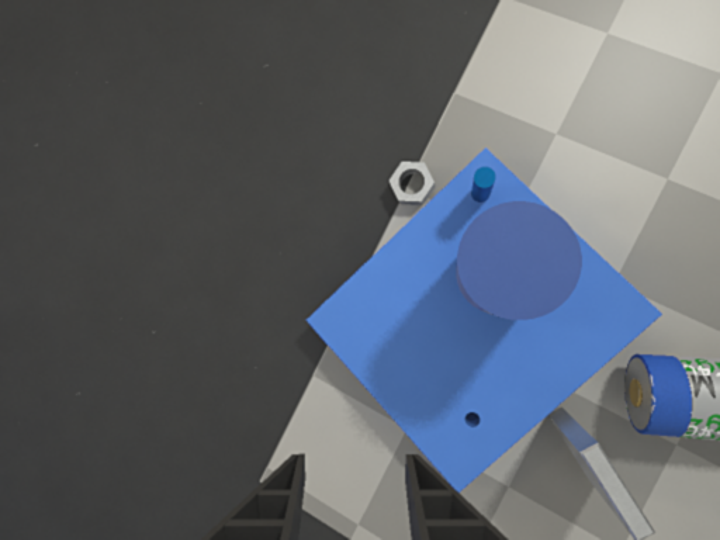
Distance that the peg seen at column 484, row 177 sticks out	3 cm
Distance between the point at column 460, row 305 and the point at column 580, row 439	7 cm
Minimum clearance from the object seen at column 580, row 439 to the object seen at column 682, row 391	2 cm
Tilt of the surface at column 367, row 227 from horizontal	0°
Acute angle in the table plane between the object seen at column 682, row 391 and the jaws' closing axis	2°
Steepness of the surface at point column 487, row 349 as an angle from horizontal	0°
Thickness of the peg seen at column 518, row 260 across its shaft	4 cm
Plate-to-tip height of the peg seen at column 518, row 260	7 cm
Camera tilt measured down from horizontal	78°
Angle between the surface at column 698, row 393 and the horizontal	15°
